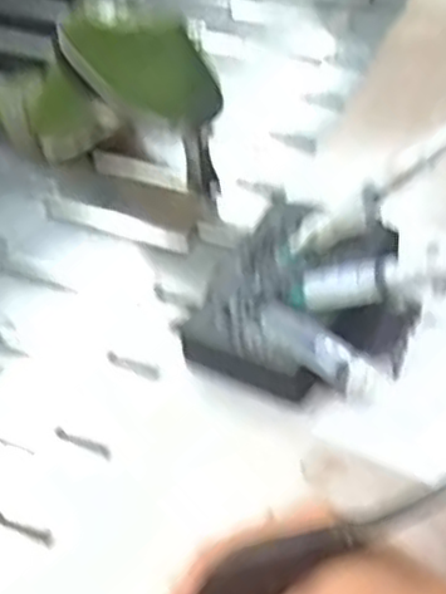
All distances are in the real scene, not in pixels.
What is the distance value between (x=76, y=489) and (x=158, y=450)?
2.10 inches

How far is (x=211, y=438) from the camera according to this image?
487 mm

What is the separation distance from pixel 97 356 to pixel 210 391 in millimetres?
105

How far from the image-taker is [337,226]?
0.50 m

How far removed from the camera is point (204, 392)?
0.52m

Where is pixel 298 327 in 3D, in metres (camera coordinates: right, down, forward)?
(0.040, 0.016, 0.460)

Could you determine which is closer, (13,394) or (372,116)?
(13,394)

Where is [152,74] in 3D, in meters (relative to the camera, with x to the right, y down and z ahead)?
(-0.049, -0.158, 0.637)

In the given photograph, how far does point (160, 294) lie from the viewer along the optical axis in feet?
2.04

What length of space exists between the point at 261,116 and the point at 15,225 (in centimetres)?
22.3

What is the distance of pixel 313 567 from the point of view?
1.037ft

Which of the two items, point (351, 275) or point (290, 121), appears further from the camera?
point (290, 121)

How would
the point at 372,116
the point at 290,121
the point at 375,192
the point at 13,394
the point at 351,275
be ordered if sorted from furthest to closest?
the point at 290,121, the point at 372,116, the point at 13,394, the point at 375,192, the point at 351,275

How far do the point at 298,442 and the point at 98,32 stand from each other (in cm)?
34.3

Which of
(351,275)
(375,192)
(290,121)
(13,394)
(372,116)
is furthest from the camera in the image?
(290,121)

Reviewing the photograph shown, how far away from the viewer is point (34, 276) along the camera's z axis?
65.4 cm

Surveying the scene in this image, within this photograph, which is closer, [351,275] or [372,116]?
[351,275]

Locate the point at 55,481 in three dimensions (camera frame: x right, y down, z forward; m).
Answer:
(-0.098, 0.110, 0.520)

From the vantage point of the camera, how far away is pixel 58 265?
0.66m

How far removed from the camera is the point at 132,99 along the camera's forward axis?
0.65 metres

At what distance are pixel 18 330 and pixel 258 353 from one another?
221 millimetres

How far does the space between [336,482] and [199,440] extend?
0.09 m

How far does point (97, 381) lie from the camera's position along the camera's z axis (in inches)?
22.58
